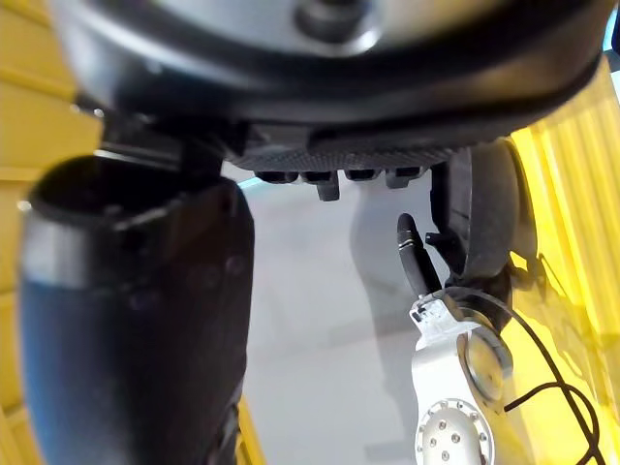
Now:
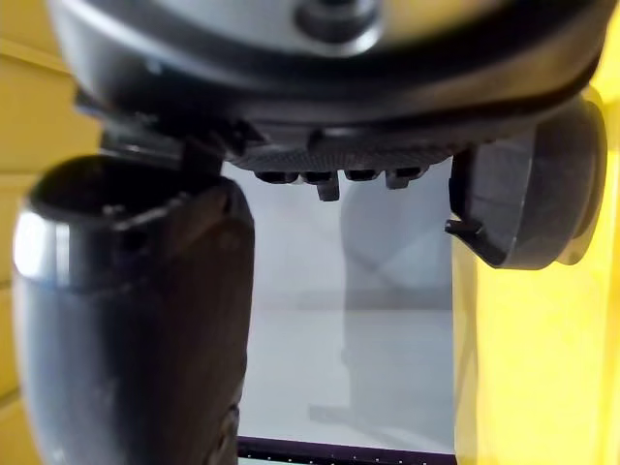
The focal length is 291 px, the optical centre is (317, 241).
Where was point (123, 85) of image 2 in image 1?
on the gripper
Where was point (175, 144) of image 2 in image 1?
on the gripper
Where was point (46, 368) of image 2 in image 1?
moved
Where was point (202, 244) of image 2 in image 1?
on the gripper
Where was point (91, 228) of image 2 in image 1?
on the gripper
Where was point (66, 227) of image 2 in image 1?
on the gripper
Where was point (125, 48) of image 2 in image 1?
on the gripper
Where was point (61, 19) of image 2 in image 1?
on the gripper
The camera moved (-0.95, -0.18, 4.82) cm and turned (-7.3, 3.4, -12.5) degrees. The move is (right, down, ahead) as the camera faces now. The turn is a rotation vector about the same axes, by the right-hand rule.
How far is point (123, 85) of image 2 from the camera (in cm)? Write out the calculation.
Same point in image 1: it moves with the camera, so can't triangulate
Depth: about 5.0 cm
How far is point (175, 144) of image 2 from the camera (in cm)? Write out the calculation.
Same point in image 1: it moves with the camera, so can't triangulate
Depth: about 5.7 cm
